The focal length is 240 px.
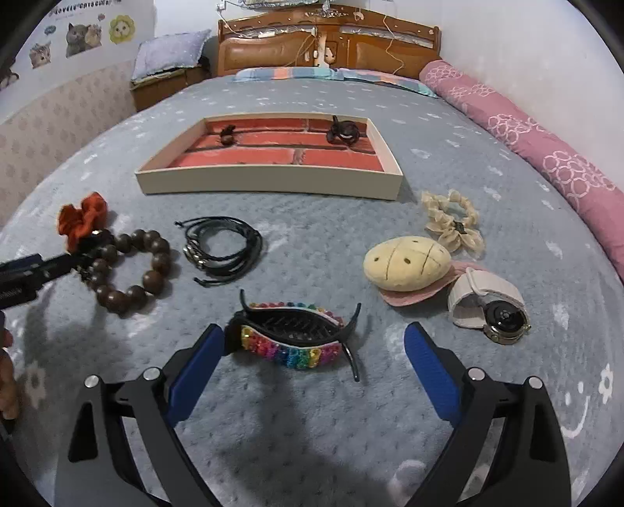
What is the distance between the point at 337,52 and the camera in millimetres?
1307

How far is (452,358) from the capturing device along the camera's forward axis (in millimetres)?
76

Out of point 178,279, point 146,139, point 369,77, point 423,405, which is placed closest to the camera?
point 423,405

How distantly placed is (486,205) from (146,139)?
0.704 metres

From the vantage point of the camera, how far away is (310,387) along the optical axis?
12.4 cm

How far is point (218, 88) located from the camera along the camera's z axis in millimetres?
981

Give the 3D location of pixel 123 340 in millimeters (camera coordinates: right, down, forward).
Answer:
(-142, 63, 130)

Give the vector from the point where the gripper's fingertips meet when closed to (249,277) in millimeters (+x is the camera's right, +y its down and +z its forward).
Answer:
(-50, -20, 52)

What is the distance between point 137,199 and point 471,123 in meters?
1.145

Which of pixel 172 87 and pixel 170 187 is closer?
pixel 170 187

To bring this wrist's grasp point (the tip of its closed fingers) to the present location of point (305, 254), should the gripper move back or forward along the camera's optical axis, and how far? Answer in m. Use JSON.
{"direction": "forward", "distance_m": 0.071}

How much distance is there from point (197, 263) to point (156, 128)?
1.924ft

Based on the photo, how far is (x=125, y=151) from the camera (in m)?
0.391

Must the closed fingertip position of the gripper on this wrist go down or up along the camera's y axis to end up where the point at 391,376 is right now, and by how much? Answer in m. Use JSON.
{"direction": "down", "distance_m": 0.037}

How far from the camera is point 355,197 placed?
0.854 ft

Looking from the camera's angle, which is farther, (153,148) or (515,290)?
(153,148)

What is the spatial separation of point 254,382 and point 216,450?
0.050m

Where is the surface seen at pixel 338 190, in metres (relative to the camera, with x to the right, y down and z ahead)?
(0.027, -0.071, 0.254)

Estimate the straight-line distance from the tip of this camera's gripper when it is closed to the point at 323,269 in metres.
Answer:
0.067

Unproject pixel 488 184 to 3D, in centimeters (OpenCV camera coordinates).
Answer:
(29.8, -12.1, 31.7)

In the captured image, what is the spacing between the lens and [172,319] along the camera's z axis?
0.489 feet

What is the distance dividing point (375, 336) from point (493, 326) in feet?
0.318

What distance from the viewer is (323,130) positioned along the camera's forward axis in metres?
0.413

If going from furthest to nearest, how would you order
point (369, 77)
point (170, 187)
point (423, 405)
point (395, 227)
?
point (369, 77) → point (170, 187) → point (395, 227) → point (423, 405)

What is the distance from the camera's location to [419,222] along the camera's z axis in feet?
0.773

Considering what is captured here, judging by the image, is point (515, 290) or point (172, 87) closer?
point (515, 290)

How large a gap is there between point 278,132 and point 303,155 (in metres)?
0.120
